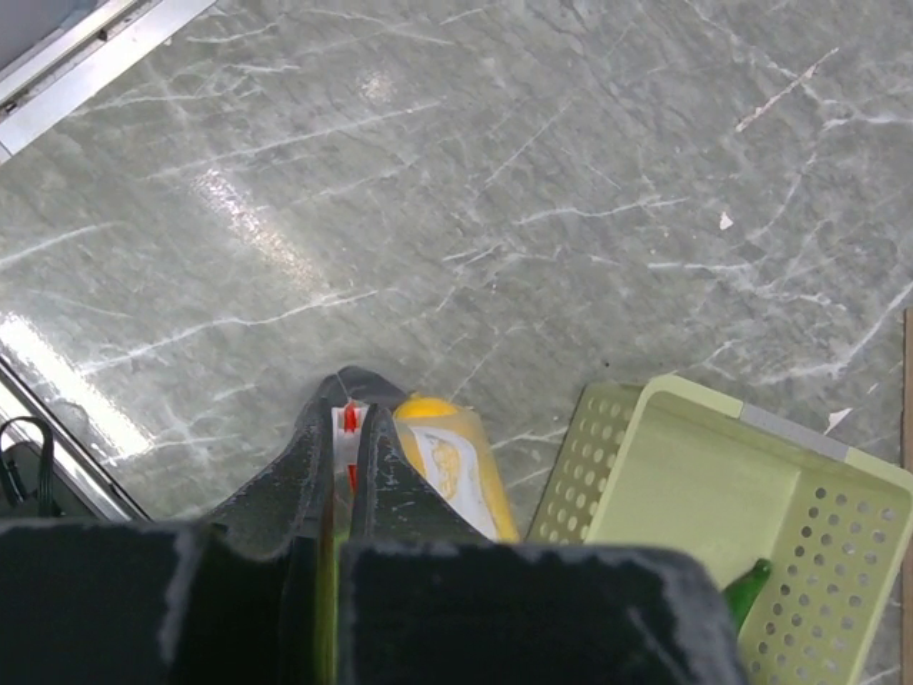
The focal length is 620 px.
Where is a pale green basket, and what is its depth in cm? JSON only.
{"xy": [693, 475], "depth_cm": 44.5}
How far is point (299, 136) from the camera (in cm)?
38.9
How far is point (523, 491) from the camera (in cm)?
42.5
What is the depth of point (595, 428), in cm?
38.6
